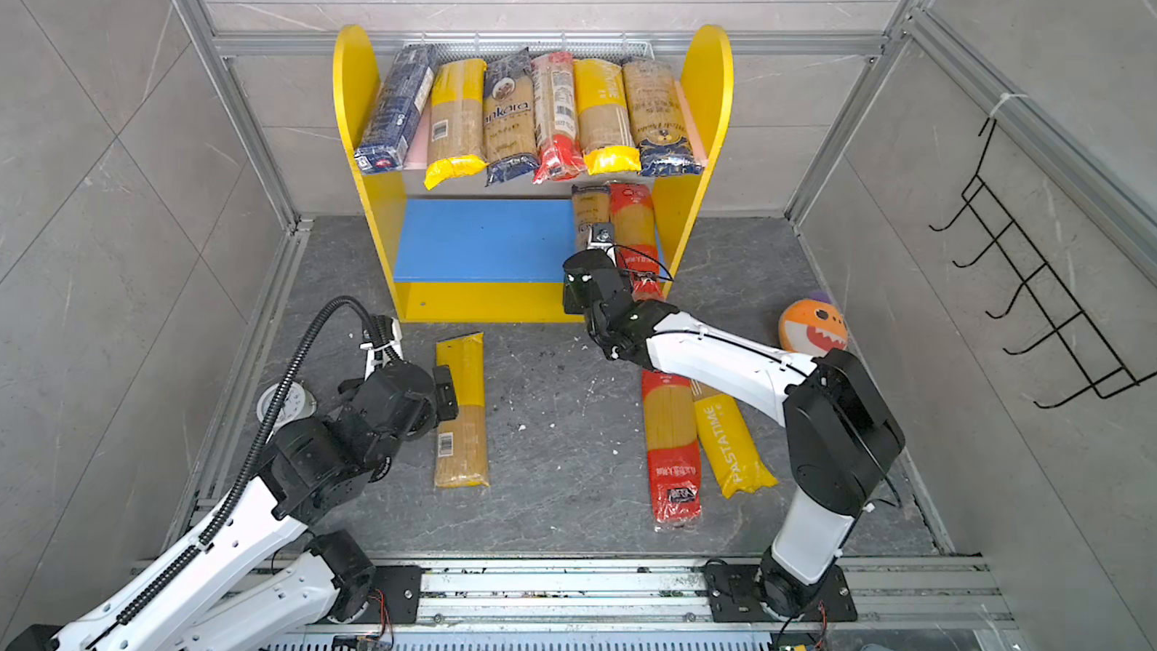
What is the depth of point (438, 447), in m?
0.869
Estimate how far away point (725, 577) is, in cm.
76.0
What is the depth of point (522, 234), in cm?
98.4
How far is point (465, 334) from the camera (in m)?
1.024
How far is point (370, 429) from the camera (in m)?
0.507
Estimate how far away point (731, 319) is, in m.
1.060
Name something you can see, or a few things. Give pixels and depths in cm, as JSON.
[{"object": "blue bottom spaghetti bag", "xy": [665, 145], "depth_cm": 70.1}, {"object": "dark blue spaghetti box", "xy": [395, 99], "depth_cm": 75.1}, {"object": "aluminium base rail", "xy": [630, 604], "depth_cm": 74.3}]
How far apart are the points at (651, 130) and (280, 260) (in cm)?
89.6
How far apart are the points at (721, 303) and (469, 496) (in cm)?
62.0
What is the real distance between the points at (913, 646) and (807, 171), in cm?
86.2
